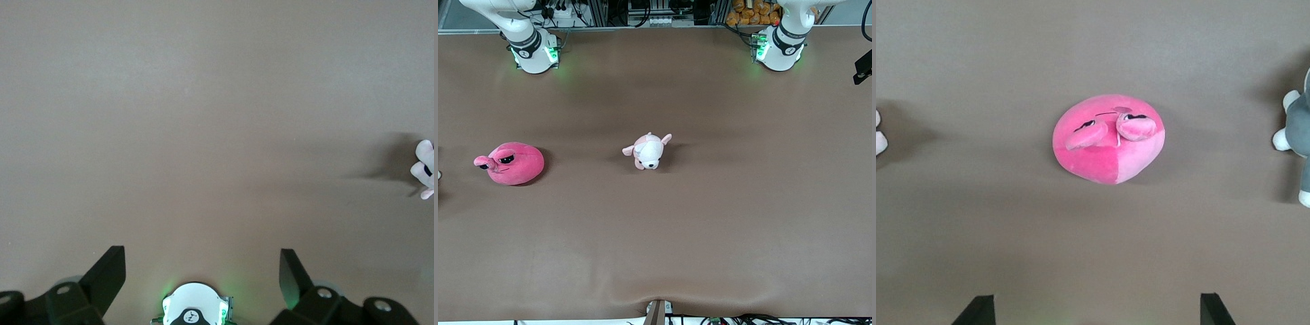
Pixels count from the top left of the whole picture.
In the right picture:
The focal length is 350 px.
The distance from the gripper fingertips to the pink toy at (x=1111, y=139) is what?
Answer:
approximately 372 mm
